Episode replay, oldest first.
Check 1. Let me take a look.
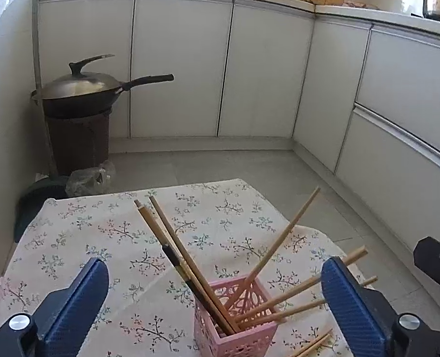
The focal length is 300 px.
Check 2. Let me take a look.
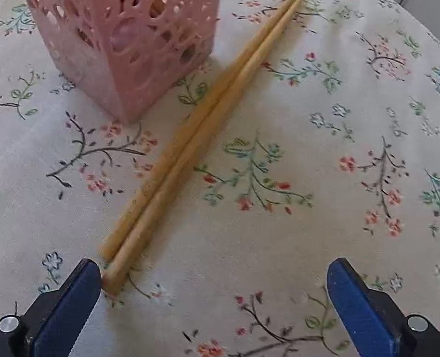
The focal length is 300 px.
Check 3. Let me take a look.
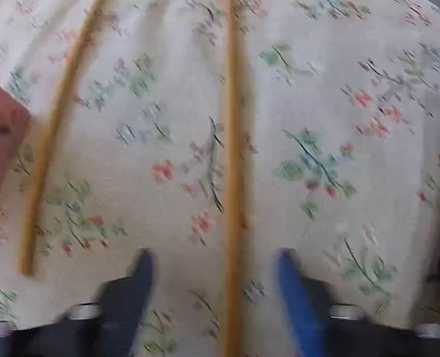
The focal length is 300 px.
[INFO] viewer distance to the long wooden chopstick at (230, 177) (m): 0.138
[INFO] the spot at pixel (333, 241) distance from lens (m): 0.127
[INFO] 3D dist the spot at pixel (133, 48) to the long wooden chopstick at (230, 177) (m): 0.102
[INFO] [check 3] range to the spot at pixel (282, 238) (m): 0.129
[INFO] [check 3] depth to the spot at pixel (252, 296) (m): 0.122
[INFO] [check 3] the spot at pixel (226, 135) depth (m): 0.145
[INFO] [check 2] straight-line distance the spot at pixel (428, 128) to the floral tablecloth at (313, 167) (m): 0.112
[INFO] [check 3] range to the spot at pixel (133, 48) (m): 0.166
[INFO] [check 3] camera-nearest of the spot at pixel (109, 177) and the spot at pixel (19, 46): spot at pixel (109, 177)
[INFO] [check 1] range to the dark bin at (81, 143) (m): 0.934
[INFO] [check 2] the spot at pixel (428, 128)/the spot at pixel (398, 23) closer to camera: spot at pixel (428, 128)
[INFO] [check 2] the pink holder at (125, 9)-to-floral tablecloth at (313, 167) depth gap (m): 0.068
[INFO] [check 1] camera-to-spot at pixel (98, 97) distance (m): 0.858
